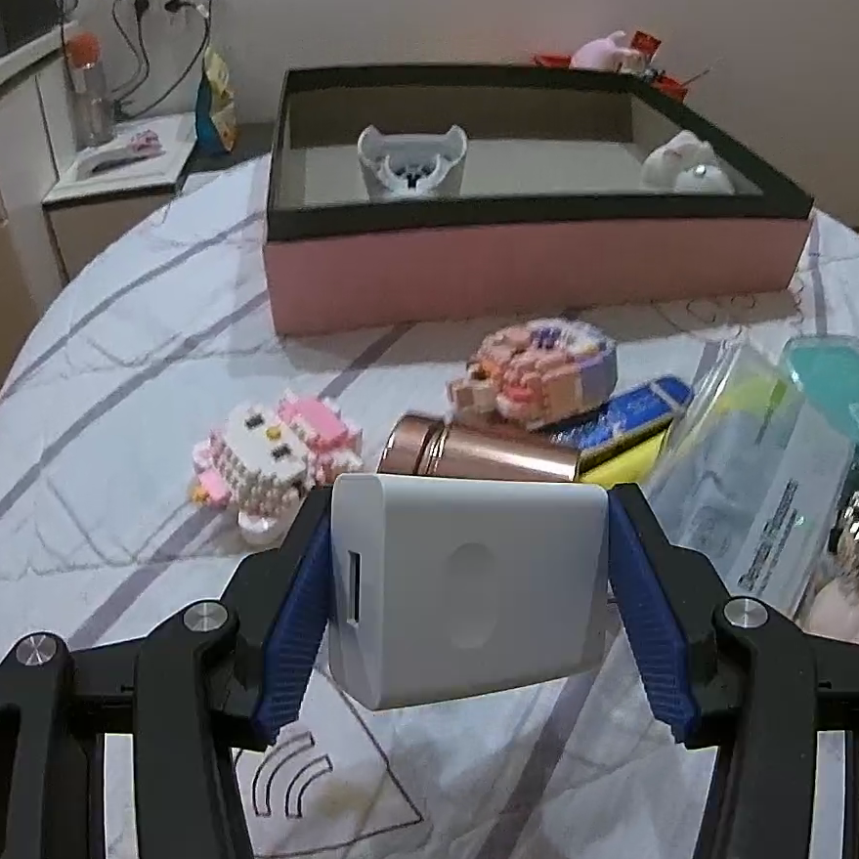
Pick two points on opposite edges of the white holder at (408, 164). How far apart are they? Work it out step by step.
Real size ≈ 5.1 cm
Opposite edges: (360, 163), (464, 162)
Size in the image = √((464 - 360)² + (163 - 162)²) = 104 px
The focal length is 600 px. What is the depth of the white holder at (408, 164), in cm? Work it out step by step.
Distance = focal length · real size / size in the image = 600 · 5.1 / 104 = 29.4 cm
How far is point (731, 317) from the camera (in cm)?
28.6
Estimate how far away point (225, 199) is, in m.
0.35
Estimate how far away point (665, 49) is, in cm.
140.3
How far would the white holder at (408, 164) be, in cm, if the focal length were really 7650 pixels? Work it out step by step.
Distance = focal length · real size / size in the image = 7650 · 5.1 / 104 = 375.1 cm
